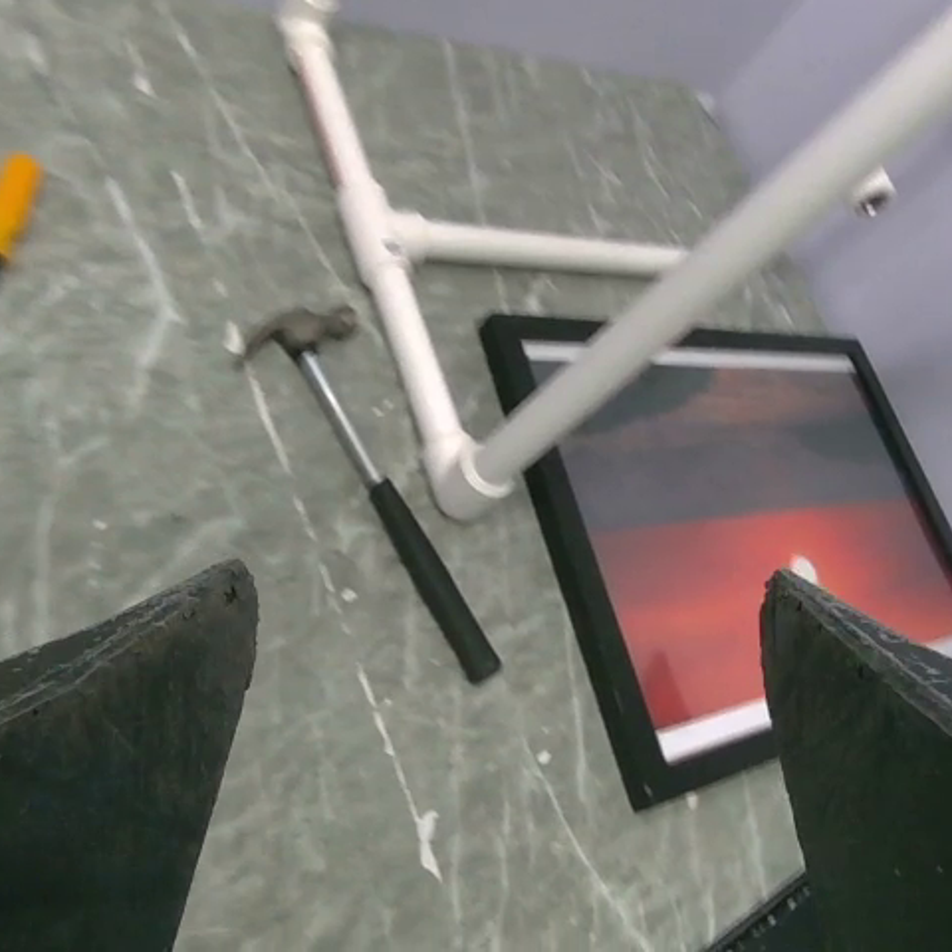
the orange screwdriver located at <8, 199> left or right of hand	left
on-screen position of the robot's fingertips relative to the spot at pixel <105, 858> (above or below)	above
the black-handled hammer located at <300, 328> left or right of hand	left
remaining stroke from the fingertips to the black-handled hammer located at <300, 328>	30.6 cm
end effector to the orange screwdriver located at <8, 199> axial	31.1 cm
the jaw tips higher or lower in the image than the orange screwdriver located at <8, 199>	lower
